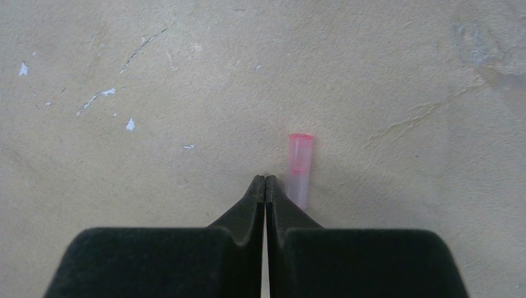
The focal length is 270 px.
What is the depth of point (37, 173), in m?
0.171
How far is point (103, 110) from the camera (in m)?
0.155
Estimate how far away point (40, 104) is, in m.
0.159
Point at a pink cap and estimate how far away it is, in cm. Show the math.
Position in the image: (298, 169)
Opposite edges: (290, 170), (309, 172)
Apparent span = sqrt((309 - 290)^2 + (172 - 170)^2) = 19 px
True span: about 1.1 cm
Distance from the camera = focal length * true span / apparent span = 270 * 1.1 / 19 = 15.6 cm
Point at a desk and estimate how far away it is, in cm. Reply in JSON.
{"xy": [124, 61], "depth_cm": 14.7}
